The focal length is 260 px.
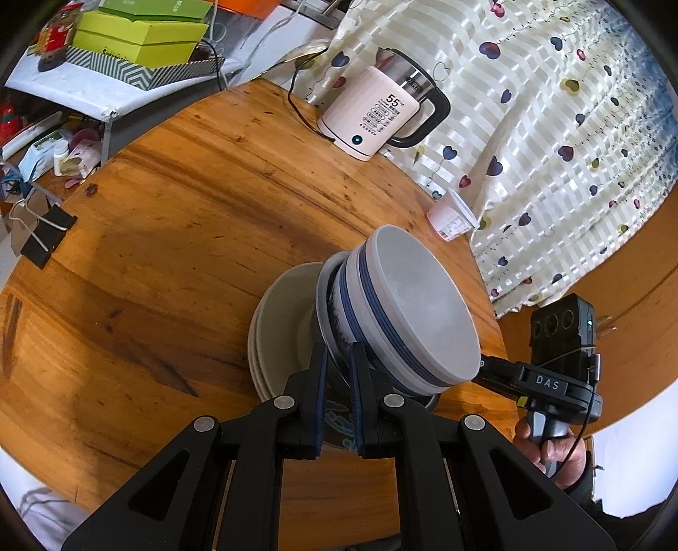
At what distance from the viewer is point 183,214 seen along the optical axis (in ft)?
0.612

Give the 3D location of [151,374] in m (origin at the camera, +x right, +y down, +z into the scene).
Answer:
(-0.112, 0.054, 0.120)

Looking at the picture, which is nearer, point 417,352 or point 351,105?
point 417,352

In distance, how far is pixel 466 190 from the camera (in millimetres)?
744

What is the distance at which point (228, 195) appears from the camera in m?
0.229

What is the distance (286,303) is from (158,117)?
434 mm

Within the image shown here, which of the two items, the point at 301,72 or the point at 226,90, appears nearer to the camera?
the point at 226,90

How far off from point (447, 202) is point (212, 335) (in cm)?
53.5

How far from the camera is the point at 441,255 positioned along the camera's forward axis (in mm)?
505

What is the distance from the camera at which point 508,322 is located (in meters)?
1.068

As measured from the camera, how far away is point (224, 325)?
16.9 centimetres

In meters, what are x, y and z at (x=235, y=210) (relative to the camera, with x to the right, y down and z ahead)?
(-0.096, -0.069, 0.225)

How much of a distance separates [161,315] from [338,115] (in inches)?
18.54

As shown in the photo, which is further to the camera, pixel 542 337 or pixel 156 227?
pixel 542 337

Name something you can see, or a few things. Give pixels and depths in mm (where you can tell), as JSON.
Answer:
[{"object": "heart-printed cloth", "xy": [551, 148]}, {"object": "white electric kettle", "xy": [377, 115], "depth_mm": 412}, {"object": "round wooden table", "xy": [178, 221], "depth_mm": 181}, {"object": "small plastic cup", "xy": [451, 214], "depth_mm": 519}, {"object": "patterned bowl", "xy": [337, 407], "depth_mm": 156}]

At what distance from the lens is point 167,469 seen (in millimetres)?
45

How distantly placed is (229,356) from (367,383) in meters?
0.110

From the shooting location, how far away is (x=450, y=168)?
0.699 m
